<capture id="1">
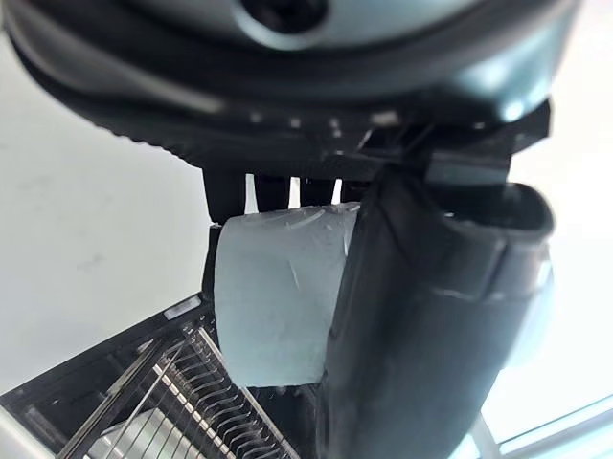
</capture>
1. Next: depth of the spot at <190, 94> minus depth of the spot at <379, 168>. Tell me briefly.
Just about -26 mm.
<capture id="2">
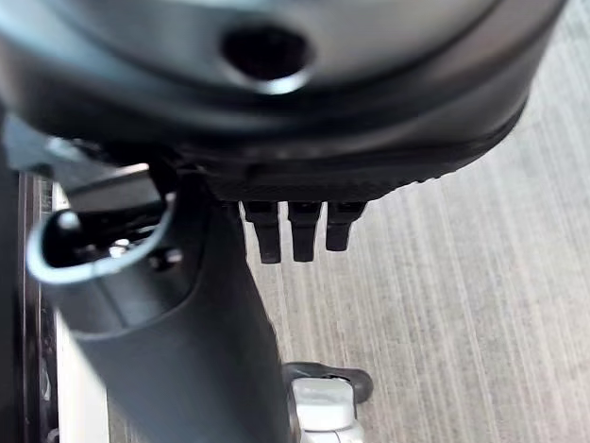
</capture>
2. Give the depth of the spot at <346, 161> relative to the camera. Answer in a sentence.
Its depth is about 63 mm.
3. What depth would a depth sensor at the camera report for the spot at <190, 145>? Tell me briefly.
Approximately 51 mm.
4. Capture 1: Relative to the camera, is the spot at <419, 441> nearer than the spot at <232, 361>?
yes
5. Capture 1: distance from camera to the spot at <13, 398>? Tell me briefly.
Around 491 mm.
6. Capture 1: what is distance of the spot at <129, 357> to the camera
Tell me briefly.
Roughly 481 mm from the viewpoint.
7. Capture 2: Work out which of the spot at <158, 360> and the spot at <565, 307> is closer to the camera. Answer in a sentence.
The spot at <158, 360> is in front.
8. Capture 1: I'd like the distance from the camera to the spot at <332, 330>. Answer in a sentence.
It's roughly 82 mm from the lens.
